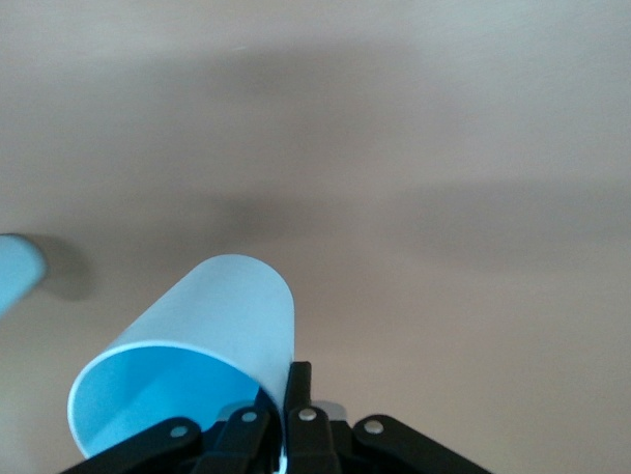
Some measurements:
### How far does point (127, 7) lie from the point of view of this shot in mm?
The estimated depth of point (127, 7) from the camera is 281mm.

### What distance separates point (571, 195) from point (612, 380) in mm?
Going straight from point (571, 195) to point (612, 380) covers 189mm.

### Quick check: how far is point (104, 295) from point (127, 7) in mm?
The Euclidean distance from point (104, 295) to point (127, 7) measures 270mm.

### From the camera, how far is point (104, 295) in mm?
Looking through the camera, point (104, 295) is about 409mm away.

